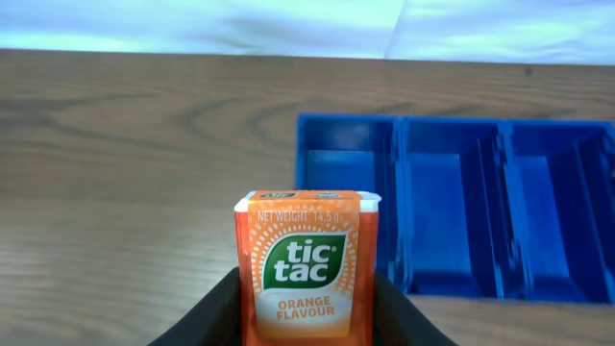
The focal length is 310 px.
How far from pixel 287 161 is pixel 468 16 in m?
0.25

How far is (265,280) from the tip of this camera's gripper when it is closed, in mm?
21

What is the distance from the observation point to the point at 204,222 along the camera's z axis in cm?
35.6

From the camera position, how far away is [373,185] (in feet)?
1.18

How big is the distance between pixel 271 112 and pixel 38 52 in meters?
0.34

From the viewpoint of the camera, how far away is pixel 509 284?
27.8 centimetres

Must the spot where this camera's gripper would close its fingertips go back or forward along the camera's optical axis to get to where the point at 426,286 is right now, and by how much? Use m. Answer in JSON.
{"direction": "forward", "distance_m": 0.213}

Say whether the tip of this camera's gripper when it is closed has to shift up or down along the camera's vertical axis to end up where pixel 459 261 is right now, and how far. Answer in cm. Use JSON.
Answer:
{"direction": "down", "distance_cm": 5.9}

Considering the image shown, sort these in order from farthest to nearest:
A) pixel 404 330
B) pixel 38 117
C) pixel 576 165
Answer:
pixel 38 117, pixel 576 165, pixel 404 330

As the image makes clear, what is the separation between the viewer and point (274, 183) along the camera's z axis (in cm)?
36.8

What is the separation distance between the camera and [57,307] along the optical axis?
13.13 inches

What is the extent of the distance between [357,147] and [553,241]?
23.4cm

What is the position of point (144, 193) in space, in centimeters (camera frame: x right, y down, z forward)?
(-18.5, 2.3, 36.7)

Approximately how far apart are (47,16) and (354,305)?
0.50 metres

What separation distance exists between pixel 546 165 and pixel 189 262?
0.42 metres

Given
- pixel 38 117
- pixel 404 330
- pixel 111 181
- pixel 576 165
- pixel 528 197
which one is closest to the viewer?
pixel 404 330

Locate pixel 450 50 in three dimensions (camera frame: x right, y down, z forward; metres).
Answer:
(0.184, -0.152, 0.381)

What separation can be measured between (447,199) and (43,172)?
483mm

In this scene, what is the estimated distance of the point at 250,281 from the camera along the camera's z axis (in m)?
0.08

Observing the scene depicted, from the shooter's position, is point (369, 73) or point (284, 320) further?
point (369, 73)

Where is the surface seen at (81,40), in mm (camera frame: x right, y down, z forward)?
(-295, -179, 415)

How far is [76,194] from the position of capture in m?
0.37

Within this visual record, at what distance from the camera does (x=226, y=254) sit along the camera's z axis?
0.35 metres

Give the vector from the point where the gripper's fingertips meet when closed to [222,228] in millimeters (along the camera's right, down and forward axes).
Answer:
(-89, 26, 258)

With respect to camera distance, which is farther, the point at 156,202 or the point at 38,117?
the point at 38,117

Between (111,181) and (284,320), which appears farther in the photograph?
(111,181)

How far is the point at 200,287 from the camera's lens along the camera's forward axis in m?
0.34
